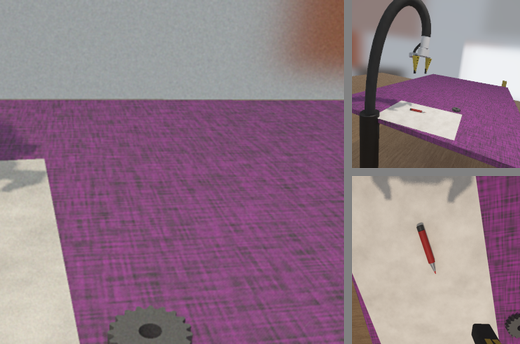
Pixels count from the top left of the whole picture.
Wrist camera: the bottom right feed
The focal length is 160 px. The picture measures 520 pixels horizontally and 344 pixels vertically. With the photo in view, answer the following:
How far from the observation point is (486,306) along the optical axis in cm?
33.6

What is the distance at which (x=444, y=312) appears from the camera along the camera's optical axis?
13.41 inches

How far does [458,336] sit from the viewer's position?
1.174ft

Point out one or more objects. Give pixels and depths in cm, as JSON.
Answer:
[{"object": "marker", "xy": [426, 246], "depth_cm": 28.7}]

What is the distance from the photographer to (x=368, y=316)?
0.346 metres

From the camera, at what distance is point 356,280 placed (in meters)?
0.320

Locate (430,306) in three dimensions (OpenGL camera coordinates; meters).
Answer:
(-0.012, -0.099, -0.337)

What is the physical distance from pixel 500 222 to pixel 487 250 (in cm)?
5.2

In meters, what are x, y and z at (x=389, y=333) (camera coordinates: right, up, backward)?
(-0.108, -0.171, -0.358)

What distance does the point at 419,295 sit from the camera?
32.9 centimetres

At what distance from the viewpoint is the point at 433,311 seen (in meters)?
0.340

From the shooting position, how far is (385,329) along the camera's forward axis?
1.164 feet

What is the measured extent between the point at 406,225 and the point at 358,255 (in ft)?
0.379
